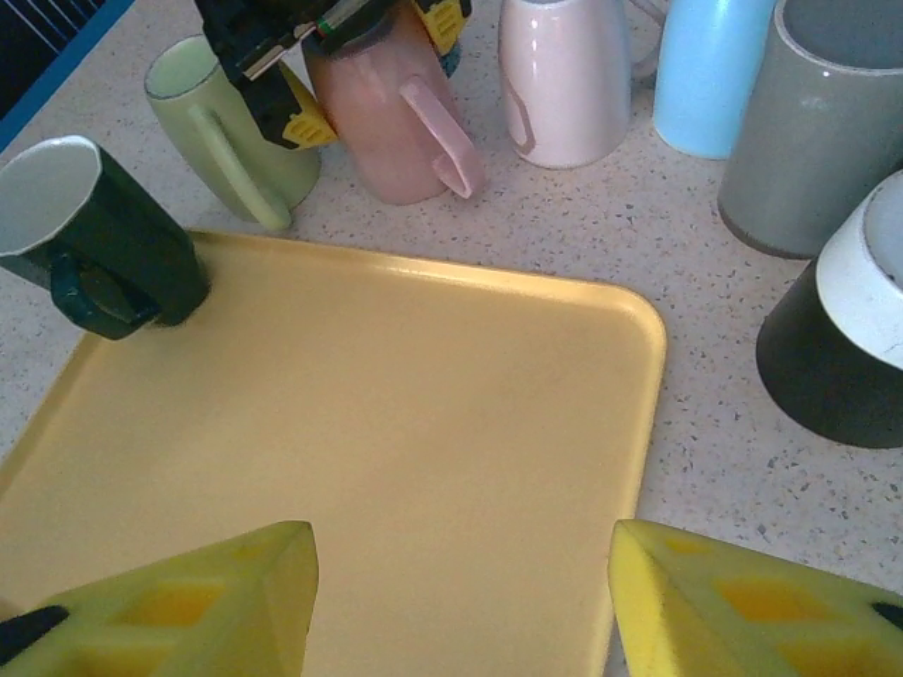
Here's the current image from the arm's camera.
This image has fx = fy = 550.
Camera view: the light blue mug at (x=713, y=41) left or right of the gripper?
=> Right.
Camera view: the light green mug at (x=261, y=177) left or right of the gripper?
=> Left.
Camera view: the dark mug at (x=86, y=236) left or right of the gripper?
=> Left.
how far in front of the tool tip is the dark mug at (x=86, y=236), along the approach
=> 0.215 m.
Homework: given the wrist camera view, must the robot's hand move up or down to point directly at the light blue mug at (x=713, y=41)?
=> Up.
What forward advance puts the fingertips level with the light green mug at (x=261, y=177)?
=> 0.314 m.
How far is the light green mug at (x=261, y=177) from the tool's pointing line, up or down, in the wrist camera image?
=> 0.009 m up.
